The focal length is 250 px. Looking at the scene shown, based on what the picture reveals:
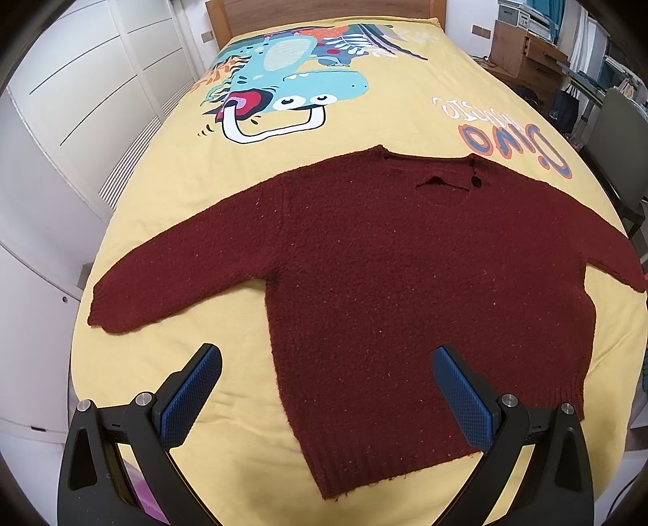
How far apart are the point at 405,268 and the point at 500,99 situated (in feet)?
2.873

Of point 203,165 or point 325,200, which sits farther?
point 203,165

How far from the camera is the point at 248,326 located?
0.946ft

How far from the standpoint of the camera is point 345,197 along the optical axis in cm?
34.9

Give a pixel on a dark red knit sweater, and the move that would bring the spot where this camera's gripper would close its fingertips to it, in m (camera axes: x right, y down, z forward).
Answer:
(405, 283), offset (0.094, -0.020, 0.158)

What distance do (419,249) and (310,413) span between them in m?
0.238

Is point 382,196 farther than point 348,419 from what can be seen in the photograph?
Yes

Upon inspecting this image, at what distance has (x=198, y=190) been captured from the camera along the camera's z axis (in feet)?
1.321

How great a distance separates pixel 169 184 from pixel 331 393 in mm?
496

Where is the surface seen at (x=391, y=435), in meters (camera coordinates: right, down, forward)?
(0.069, 0.176, 0.218)

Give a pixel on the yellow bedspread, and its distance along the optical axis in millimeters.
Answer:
(364,121), 453 millimeters

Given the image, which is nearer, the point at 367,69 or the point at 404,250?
the point at 404,250

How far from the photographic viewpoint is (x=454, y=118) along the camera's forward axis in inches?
18.47

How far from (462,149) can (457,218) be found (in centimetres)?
20.6

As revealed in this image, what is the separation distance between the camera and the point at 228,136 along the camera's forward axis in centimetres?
46.8

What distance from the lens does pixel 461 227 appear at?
0.317 metres

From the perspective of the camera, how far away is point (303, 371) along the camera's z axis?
0.258 m

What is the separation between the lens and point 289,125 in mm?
461

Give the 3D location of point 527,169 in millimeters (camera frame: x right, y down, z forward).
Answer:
(443, -224, 383)
